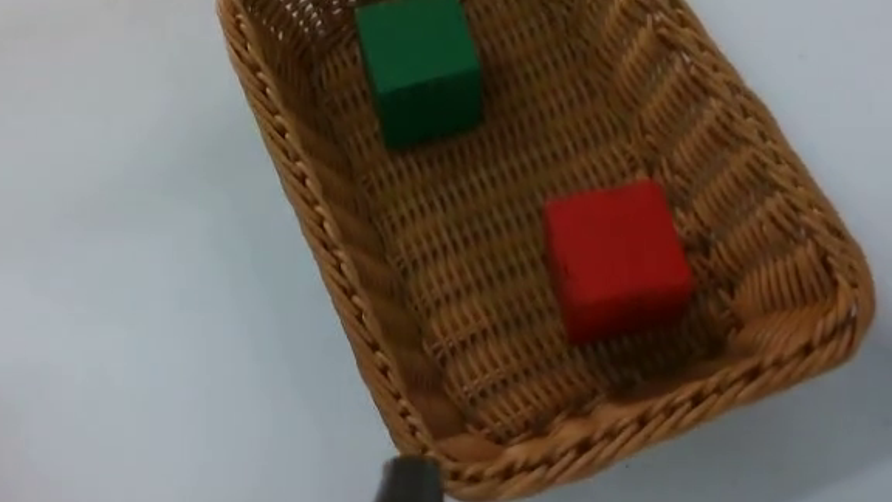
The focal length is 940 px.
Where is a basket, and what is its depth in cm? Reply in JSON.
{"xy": [305, 161], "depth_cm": 41.2}
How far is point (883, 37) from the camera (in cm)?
47.7
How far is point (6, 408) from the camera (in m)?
0.444
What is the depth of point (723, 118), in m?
0.402
